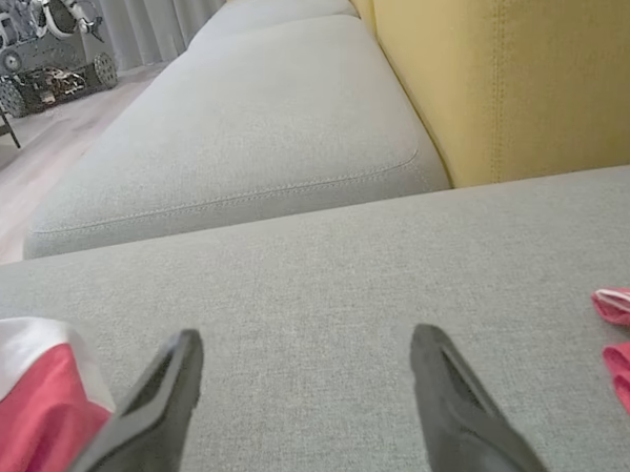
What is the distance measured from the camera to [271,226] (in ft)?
1.492

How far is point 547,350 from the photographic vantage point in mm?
259

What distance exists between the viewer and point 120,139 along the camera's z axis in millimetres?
838

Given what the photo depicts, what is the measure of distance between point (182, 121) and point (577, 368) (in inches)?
27.95

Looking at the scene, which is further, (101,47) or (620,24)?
(101,47)

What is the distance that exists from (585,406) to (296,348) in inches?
5.79

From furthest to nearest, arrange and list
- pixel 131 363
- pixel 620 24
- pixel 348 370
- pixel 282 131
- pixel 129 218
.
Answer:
pixel 282 131
pixel 129 218
pixel 620 24
pixel 131 363
pixel 348 370

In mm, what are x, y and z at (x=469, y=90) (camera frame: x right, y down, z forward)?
(162, -151, 570)

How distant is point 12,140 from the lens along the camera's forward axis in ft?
8.665

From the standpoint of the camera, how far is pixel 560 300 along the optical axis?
0.291 m

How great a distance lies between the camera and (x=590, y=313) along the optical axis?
0.278 m

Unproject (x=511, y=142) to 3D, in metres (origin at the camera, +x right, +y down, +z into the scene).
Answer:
(0.202, -0.095, 0.553)

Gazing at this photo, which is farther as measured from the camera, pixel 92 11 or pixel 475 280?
pixel 92 11

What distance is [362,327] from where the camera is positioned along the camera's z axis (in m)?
0.296

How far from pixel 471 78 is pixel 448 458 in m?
0.537

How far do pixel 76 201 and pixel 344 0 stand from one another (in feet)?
4.950

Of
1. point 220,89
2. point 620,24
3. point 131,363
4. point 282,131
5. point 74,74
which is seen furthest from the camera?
point 74,74

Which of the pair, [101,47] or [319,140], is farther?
[101,47]

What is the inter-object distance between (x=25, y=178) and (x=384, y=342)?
213.3 cm

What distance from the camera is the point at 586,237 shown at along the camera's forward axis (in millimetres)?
346

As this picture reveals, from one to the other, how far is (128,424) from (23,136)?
9.984 ft

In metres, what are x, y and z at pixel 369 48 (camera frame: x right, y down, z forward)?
(0.111, -0.380, 1.120)

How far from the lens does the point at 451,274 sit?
329 mm
